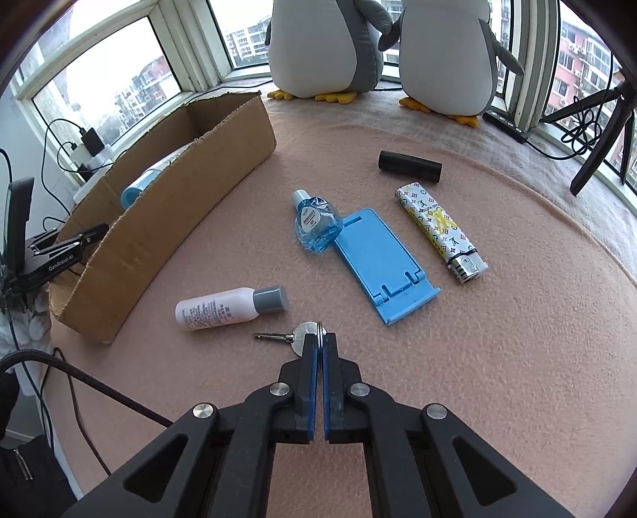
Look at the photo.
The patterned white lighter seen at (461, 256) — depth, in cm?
13.0 cm

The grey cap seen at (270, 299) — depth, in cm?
13.3 cm

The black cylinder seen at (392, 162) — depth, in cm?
17.6 cm

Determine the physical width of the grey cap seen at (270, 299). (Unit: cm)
1.9 cm

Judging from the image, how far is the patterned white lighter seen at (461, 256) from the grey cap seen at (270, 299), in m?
0.115 m

